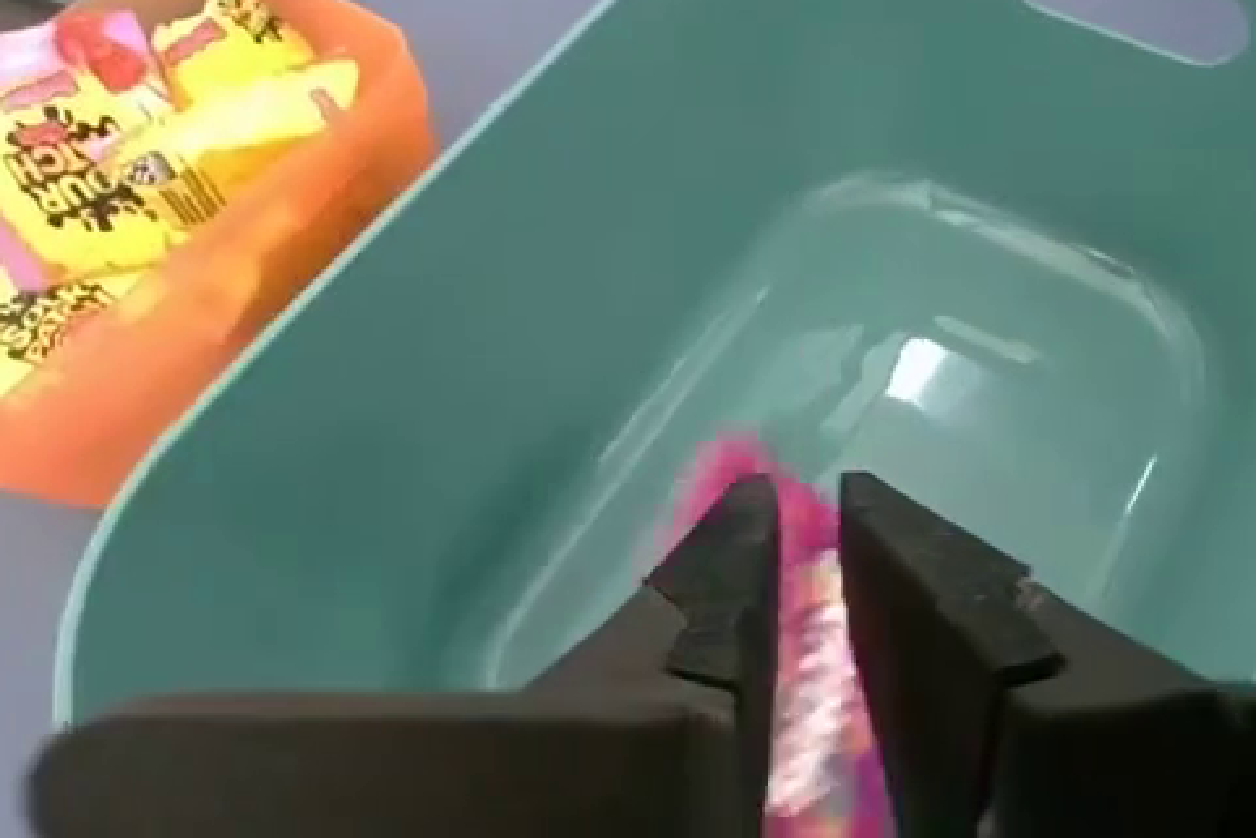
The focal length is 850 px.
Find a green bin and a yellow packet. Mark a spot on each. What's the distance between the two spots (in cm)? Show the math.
Green bin: pixel (857, 220), depth: about 30.3 cm
Yellow packet: pixel (225, 45), depth: about 28.5 cm
Offset across the image: about 22.4 cm
Depth offset = 30.3 - 28.5 = 1.8 cm
Straight-line distance = sqrt(offset across the image^2 + depth offset^2) = sqrt(22.4^2 + 1.8^2) = 22.5 cm
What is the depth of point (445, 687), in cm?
23.2
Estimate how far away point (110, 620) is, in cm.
14.0
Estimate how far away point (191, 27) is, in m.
0.286
